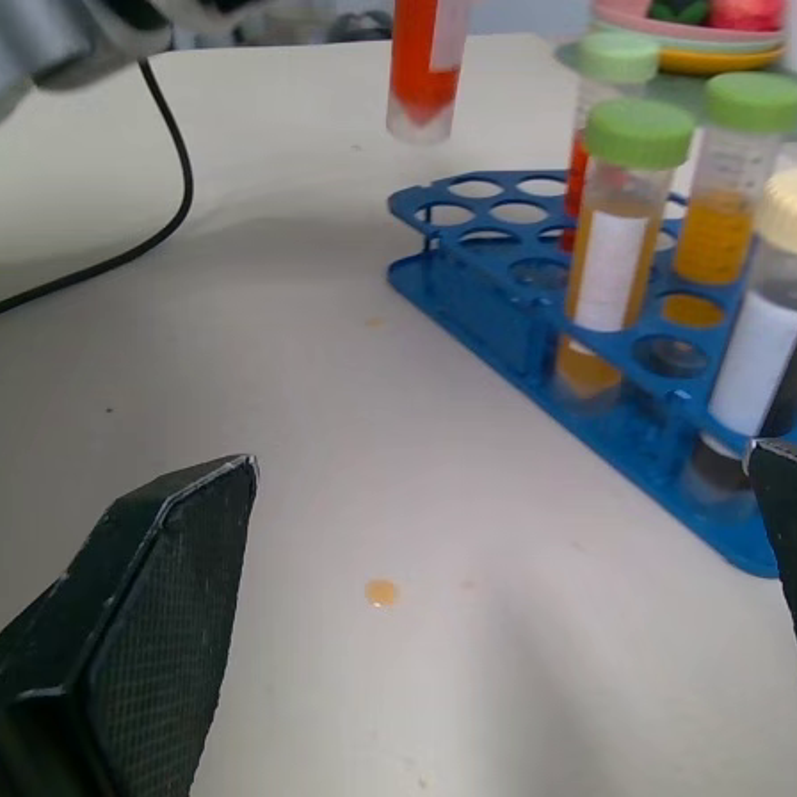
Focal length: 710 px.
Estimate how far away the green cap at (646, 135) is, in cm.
21.2
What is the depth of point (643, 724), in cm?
19.3
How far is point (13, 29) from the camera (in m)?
0.264
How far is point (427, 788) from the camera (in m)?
0.179
